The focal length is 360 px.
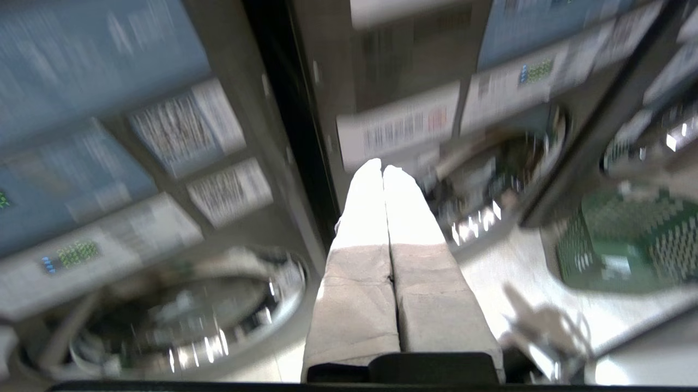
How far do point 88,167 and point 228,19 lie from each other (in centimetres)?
20.3

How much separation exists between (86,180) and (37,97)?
99mm

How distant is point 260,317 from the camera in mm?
823

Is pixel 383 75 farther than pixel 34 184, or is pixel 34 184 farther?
pixel 383 75

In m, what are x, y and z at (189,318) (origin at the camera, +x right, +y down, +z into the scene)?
(-0.303, 0.228, 0.688)

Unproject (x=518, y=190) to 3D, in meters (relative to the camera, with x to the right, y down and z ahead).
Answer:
(0.439, -0.024, 0.911)

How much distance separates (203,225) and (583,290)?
4.357ft

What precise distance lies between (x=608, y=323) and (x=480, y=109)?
3.590 feet

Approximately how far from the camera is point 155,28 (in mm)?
300

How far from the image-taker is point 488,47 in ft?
1.53

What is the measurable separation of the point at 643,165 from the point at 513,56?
0.99 m

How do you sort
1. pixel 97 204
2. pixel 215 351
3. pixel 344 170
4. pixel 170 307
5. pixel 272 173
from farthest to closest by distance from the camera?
pixel 215 351 > pixel 170 307 > pixel 344 170 > pixel 272 173 > pixel 97 204

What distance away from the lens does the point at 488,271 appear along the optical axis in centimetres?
139.7

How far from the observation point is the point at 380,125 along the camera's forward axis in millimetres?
504

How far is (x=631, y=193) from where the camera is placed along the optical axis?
1241 mm

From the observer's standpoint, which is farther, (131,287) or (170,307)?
(170,307)

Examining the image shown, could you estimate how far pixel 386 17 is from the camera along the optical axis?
37.8cm

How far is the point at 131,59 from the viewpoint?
30.7 centimetres

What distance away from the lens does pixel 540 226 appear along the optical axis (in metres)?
1.27

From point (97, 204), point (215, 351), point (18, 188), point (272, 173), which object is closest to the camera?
point (18, 188)

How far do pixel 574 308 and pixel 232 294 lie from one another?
3.845 ft

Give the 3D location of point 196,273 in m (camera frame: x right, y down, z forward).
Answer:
(-0.245, 0.118, 0.580)

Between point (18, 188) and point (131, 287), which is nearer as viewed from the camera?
point (18, 188)
